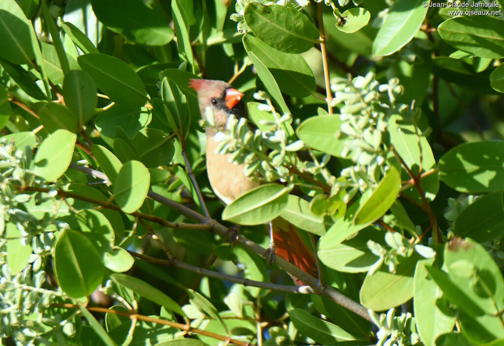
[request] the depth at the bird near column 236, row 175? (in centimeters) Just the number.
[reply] 77.5
